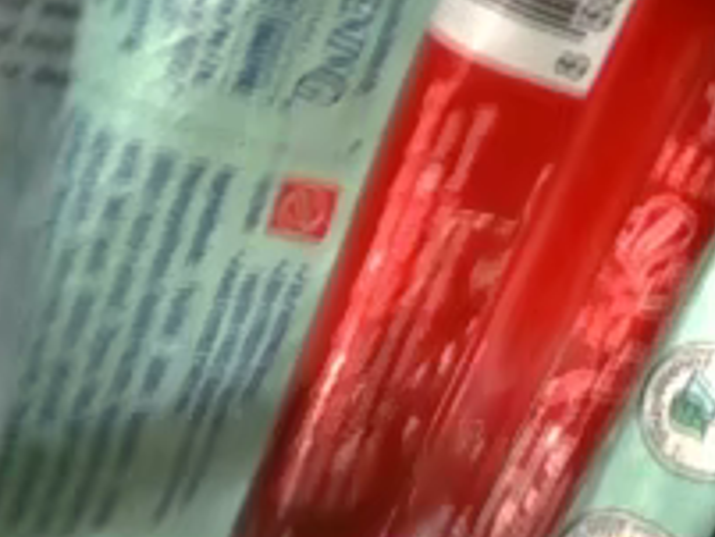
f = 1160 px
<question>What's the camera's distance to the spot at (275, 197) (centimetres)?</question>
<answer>Roughly 10.1 centimetres.</answer>
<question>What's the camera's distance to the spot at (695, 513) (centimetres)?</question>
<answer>Roughly 10.5 centimetres.</answer>
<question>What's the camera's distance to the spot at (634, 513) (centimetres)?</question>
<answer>Roughly 10.6 centimetres.</answer>
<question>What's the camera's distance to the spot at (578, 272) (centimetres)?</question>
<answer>Roughly 9.0 centimetres.</answer>
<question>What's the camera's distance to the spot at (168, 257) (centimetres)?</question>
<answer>Roughly 10.4 centimetres.</answer>
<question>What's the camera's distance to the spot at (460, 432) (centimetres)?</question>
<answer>Roughly 9.9 centimetres.</answer>
